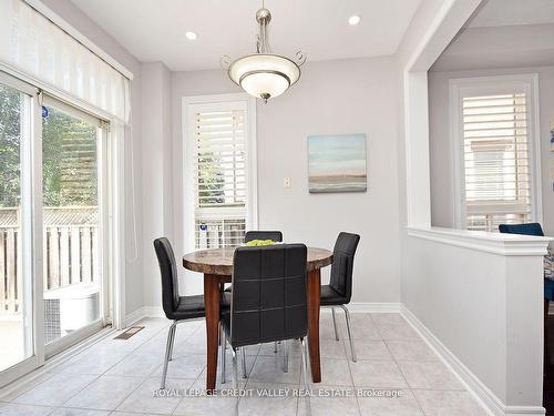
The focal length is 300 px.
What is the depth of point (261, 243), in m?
2.21
